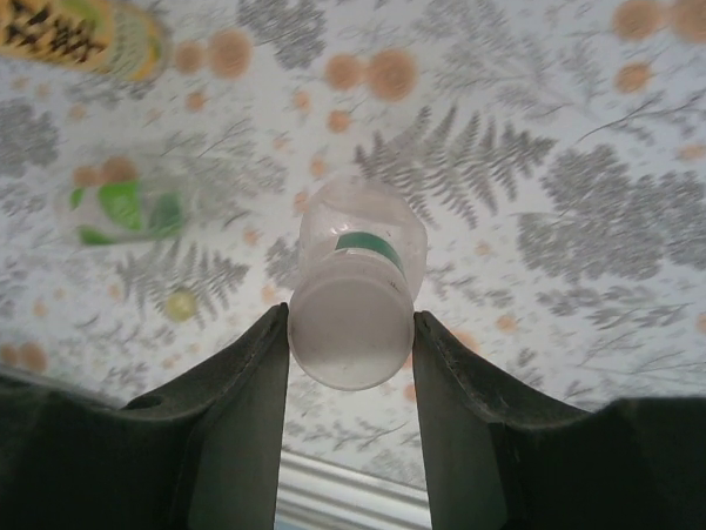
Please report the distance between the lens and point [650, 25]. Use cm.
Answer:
31.1
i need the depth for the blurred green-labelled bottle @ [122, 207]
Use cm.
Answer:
39.9
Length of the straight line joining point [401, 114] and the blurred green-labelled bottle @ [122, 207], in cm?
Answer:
25.0
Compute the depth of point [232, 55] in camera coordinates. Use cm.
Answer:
40.2
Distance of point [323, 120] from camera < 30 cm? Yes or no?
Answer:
No.
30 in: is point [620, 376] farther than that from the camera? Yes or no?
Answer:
No.
